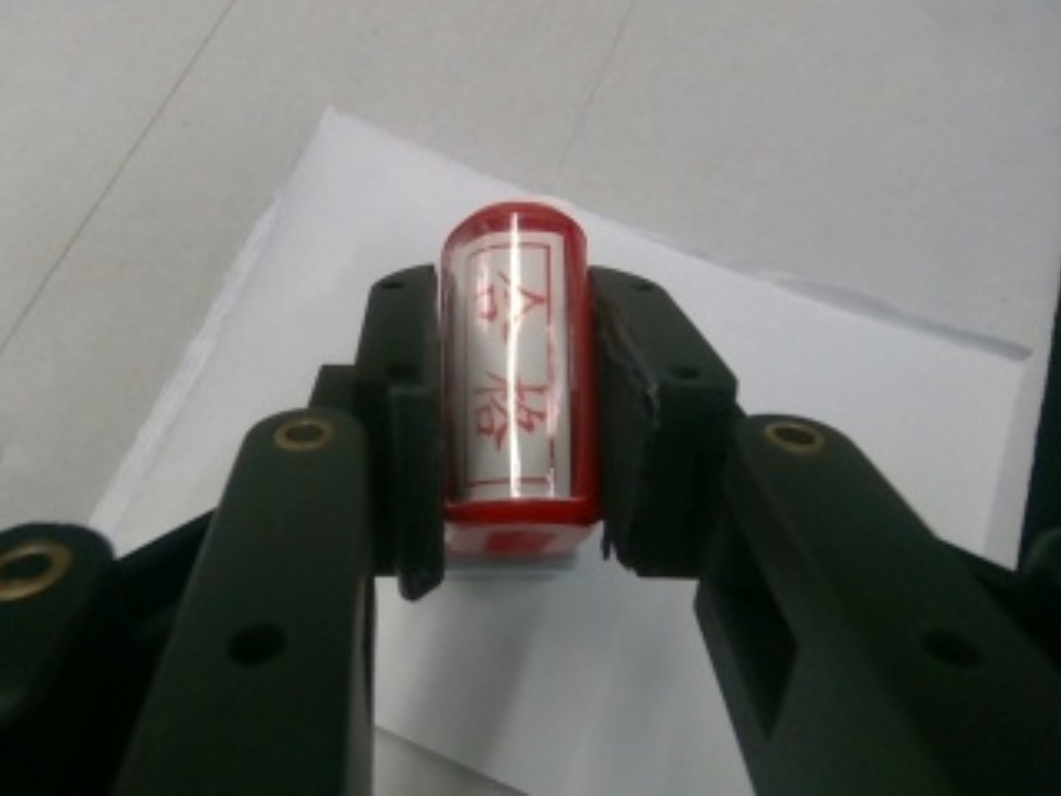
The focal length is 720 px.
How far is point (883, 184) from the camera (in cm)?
16.1
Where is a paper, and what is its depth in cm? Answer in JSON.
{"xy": [545, 678], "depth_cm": 12.7}
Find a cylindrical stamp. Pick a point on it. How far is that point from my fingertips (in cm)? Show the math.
Where the fingertips would meet: pixel (492, 367), depth ≈ 10.8 cm
Cylindrical stamp: pixel (515, 316), depth ≈ 10.3 cm
Forward = object depth - fingertip depth = 10.3 - 10.8 = -0.5 cm
Right of the fingertips ≈ 0.3 cm
Down from the fingertips ≈ -0.7 cm
Distance = sqrt(forward^2 + right^2 + down^2) = sqrt((-0.5)^2 + 0.3^2 + (-0.7)^2) = 0.9 cm
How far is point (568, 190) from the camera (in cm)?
16.0
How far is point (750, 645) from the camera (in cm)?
7.6
